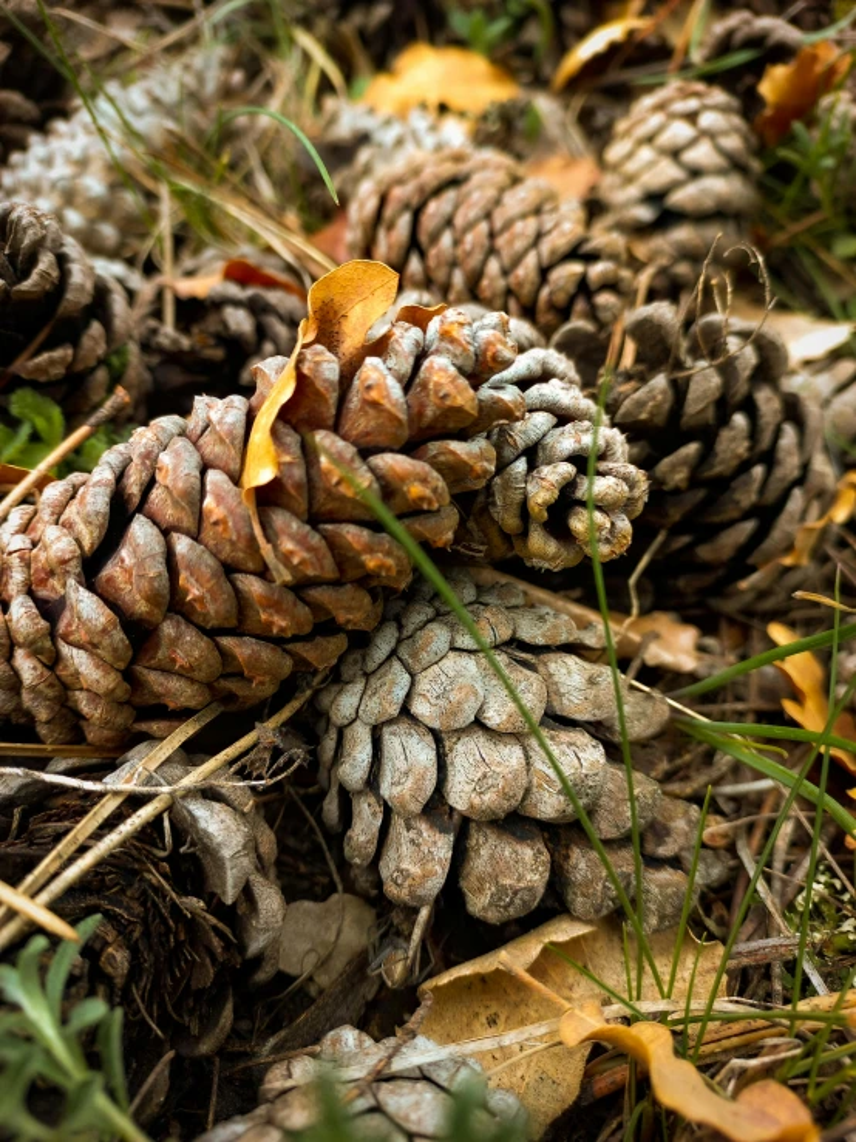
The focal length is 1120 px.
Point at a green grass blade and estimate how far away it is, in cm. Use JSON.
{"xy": [291, 129], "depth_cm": 23.4}
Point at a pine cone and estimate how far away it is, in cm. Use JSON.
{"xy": [489, 762], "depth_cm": 19.8}
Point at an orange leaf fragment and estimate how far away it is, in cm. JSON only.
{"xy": [331, 329], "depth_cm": 19.5}
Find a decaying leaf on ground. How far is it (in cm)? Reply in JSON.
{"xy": [439, 82], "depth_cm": 34.3}
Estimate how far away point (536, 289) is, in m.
0.26
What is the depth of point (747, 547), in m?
0.24
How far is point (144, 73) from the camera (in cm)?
32.8
